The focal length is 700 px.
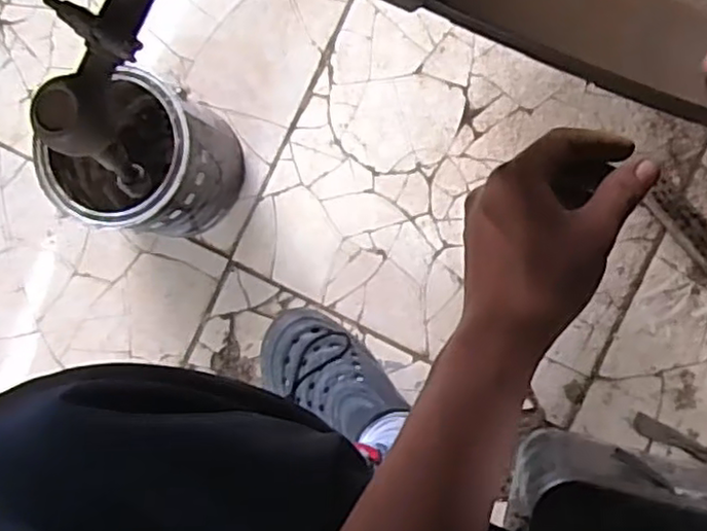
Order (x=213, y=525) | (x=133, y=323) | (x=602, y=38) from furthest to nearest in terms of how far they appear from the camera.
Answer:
(x=133, y=323) > (x=602, y=38) > (x=213, y=525)

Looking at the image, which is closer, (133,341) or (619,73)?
(619,73)

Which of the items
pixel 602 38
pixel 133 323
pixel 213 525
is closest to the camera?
pixel 213 525

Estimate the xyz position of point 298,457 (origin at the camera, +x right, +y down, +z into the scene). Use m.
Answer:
(-0.026, 0.090, 0.329)

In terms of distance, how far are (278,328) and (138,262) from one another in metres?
0.18

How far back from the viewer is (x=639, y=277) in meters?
0.69

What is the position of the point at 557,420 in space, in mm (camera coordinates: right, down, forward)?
(209, 159, 705)

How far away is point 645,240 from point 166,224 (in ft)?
1.56

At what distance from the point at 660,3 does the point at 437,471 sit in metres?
0.34

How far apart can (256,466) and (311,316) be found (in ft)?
1.36

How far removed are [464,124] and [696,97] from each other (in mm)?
313

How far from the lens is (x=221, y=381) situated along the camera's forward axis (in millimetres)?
410

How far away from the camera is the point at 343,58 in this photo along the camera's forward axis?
76.3 centimetres

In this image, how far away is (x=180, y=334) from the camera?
2.582 ft

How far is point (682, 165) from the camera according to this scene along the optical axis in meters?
0.69

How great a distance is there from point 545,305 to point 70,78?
0.27 m

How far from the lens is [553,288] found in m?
0.33

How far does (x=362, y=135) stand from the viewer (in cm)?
75.8

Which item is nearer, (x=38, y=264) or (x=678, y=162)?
(x=678, y=162)

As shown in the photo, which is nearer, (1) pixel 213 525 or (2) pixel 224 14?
(1) pixel 213 525

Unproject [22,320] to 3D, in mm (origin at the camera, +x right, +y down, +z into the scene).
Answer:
(-385, 64, 828)

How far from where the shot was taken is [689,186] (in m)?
0.69

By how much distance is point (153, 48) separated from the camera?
2.461 ft
